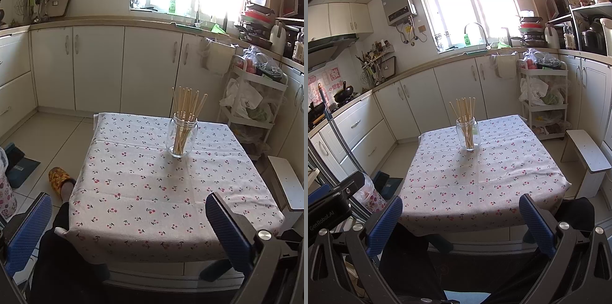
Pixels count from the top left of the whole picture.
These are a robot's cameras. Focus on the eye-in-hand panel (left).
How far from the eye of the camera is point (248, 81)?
3.275 feet

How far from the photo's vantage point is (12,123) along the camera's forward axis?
1.116 meters

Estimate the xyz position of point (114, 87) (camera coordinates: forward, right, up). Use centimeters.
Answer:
(128.6, -25.9, 46.1)

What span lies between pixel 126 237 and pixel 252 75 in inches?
39.92

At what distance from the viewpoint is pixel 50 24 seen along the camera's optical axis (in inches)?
38.58

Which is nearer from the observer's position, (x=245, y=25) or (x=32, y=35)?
(x=32, y=35)

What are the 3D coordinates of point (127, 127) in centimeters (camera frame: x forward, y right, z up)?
(65.0, -8.4, 8.5)

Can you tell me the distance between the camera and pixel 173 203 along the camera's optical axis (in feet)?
1.381

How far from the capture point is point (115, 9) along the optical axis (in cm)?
133.7

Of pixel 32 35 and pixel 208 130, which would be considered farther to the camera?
pixel 32 35

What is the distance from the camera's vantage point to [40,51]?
3.625ft

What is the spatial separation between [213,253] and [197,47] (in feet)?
3.734

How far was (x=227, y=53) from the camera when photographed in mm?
952

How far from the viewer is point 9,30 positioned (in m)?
0.783

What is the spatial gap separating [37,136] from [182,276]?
1254 mm

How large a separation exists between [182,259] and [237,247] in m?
0.343

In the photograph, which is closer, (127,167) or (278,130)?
(127,167)
